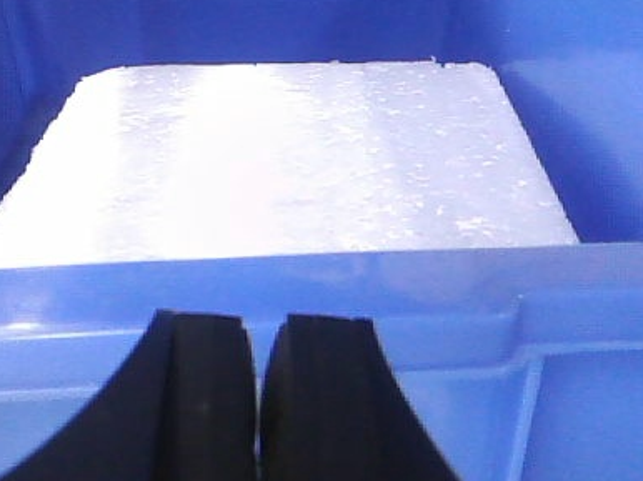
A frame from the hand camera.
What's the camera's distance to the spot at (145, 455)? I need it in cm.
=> 8 cm
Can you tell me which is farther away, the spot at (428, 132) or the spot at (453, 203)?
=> the spot at (428, 132)
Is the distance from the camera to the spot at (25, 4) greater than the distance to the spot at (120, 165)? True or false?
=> true
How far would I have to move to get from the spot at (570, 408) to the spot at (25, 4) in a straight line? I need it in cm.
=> 50 cm
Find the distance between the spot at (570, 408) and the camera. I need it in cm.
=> 20 cm
